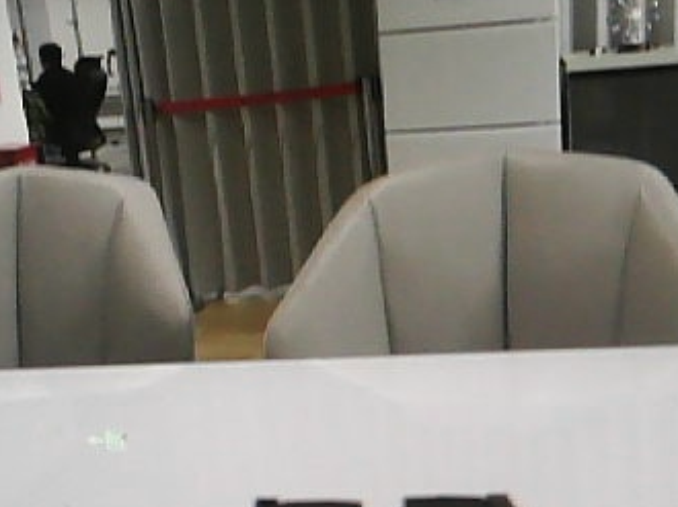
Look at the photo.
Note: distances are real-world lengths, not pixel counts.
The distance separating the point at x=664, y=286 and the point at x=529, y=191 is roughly 0.19 m.
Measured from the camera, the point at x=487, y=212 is 1.13 m away.
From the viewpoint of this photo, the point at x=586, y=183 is 1.09 m away.
